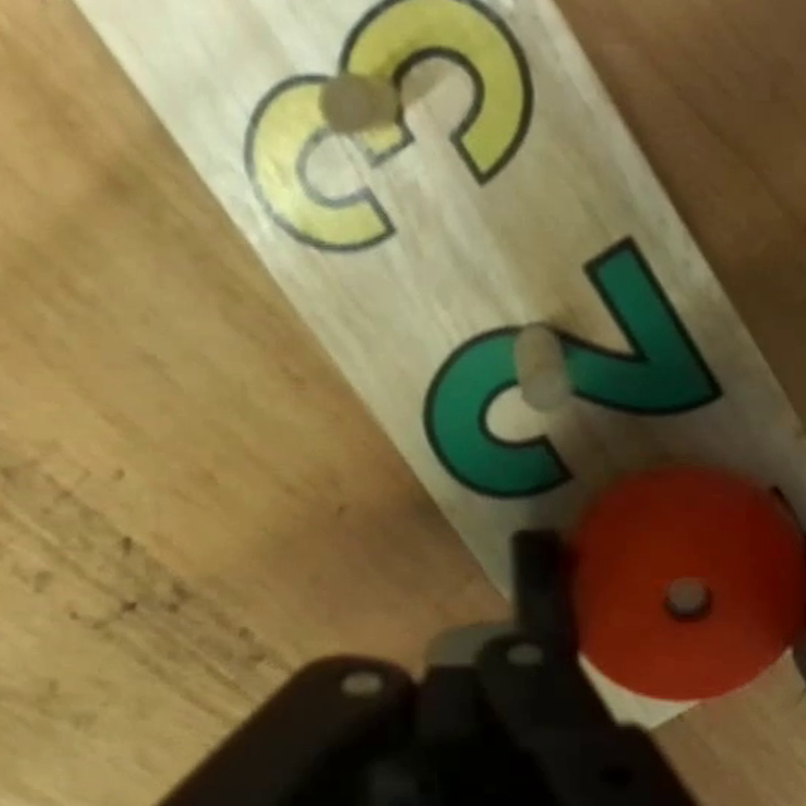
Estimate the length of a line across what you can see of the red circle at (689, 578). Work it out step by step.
Physical size ≈ 3.4 cm
Opposite edges: (689, 467), (689, 700)
Size in pixels = 700 - 467 = 233 px
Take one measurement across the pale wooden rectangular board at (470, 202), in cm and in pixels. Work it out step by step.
Physical size ≈ 5.6 cm
Opposite edges: (307, 321), (610, 102)
Size in pixels = sqrt((610 - 307)^2 + (321 - 102)^2) = 374 px
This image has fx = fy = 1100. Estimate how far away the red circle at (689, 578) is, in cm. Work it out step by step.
Depth = focal length * physical size / size in pixels = 1100 * 3.4 / 233 = 16.1 cm
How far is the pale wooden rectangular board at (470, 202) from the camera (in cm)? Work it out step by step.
Depth = focal length * physical size / size in pixels = 1100 * 5.6 / 374 = 16.5 cm
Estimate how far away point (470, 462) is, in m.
0.178
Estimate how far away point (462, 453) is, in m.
0.177
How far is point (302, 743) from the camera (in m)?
0.107
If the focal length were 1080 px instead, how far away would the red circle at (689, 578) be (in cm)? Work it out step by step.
Depth = focal length * physical size / size in pixels = 1080 * 3.4 / 233 = 15.8 cm
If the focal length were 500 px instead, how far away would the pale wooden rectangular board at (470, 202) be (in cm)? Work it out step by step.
Depth = focal length * physical size / size in pixels = 500 * 5.6 / 374 = 7.5 cm
